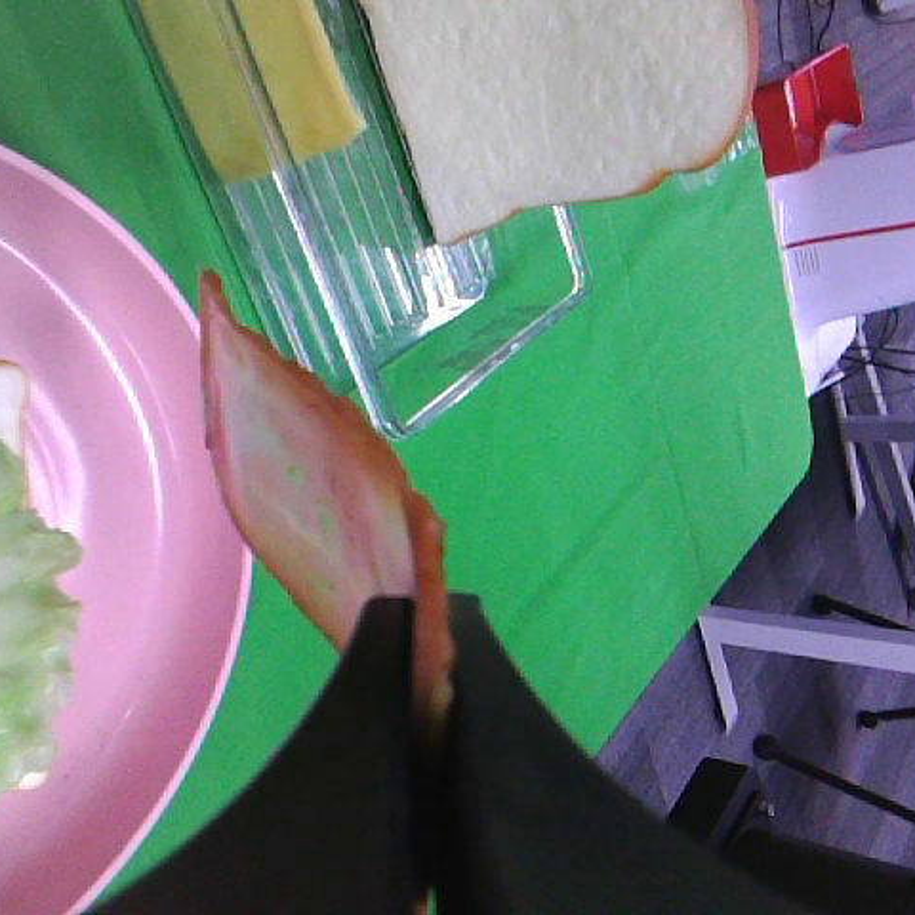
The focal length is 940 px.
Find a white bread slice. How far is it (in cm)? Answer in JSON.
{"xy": [534, 103], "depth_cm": 34.4}
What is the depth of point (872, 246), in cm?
171.1
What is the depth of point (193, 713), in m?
0.265
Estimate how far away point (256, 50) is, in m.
0.267
